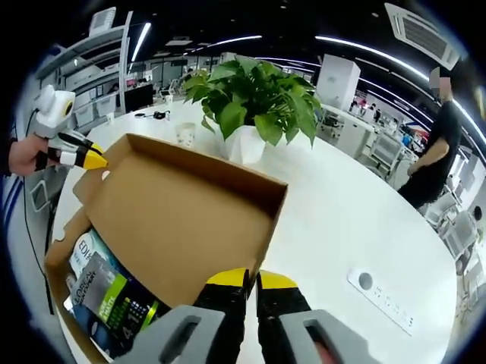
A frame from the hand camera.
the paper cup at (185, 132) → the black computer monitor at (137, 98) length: 207.4 cm
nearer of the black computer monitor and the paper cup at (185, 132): The paper cup
